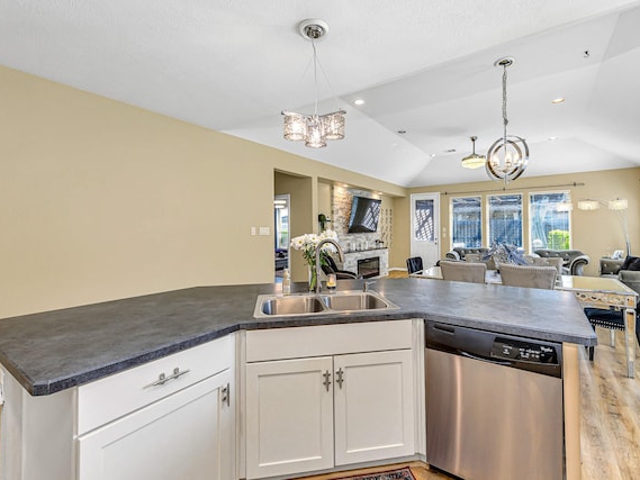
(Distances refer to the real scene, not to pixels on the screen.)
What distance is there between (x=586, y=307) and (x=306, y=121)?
11.0ft

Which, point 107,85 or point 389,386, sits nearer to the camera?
point 389,386

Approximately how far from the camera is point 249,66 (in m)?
2.54

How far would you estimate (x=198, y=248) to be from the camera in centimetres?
380

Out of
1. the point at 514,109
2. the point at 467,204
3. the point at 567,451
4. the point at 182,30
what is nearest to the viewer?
the point at 567,451

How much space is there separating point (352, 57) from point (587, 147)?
6572 millimetres

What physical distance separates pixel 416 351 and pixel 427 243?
27.0ft

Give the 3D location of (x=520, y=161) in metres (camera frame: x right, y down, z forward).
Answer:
(2.06, -0.81, 3.20)

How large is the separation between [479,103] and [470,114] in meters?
0.42

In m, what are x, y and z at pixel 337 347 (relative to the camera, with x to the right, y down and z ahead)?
(0.09, 0.52, 1.55)

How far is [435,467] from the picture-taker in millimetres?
1602

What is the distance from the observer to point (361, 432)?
1586 mm

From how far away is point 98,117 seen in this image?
2996 mm

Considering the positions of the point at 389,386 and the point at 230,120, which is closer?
the point at 389,386

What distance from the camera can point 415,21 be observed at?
1.95m

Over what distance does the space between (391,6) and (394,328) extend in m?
1.80

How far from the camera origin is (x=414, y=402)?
161 cm

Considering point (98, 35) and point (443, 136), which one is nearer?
point (98, 35)

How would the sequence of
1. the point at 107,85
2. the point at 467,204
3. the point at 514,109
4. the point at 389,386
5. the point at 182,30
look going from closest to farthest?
1. the point at 389,386
2. the point at 182,30
3. the point at 107,85
4. the point at 514,109
5. the point at 467,204

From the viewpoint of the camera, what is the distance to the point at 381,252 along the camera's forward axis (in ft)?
28.7

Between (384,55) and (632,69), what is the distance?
2805 mm

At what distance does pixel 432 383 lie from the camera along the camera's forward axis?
157 cm

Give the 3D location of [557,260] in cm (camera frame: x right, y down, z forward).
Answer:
(303, 26, 397)
